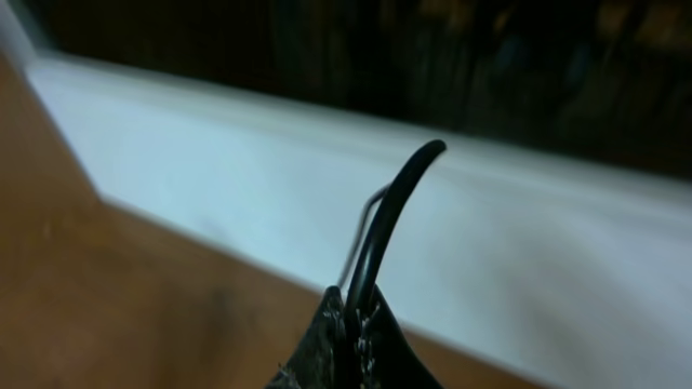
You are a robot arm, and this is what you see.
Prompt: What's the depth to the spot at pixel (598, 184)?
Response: 37.2 cm

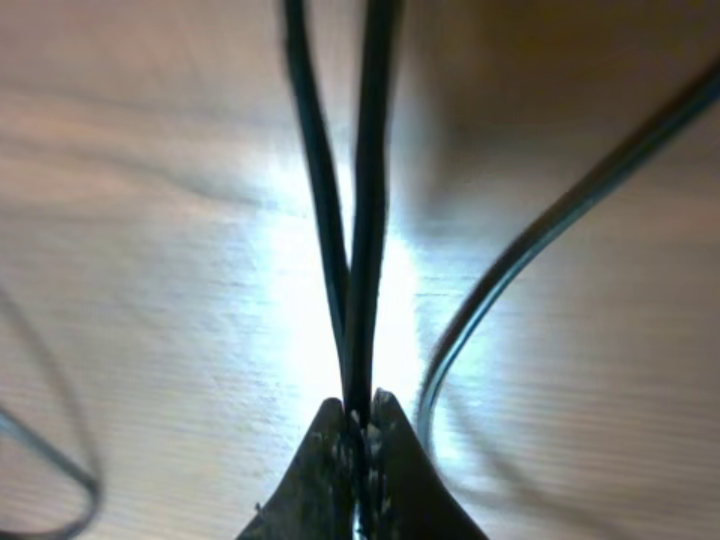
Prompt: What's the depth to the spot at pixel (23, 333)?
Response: 16.9 cm

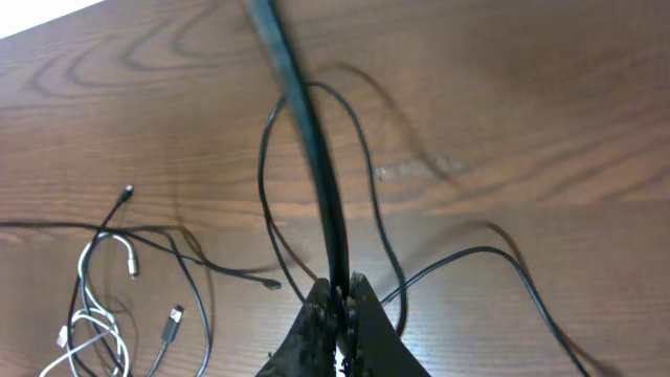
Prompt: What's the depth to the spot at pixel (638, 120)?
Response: 27.5 cm

